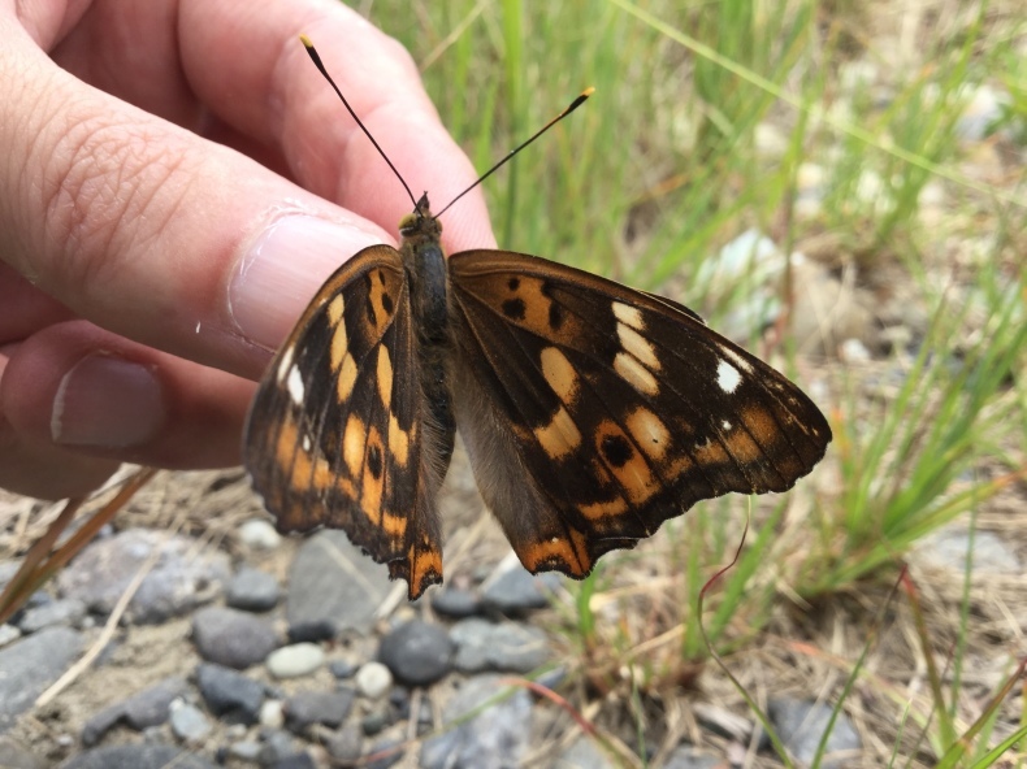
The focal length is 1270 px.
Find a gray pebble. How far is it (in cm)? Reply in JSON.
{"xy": [137, 709], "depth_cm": 33.2}
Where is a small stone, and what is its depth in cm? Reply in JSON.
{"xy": [157, 587], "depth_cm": 37.0}
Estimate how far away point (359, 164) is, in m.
0.339
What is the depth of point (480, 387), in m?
0.296
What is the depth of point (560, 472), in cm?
28.2
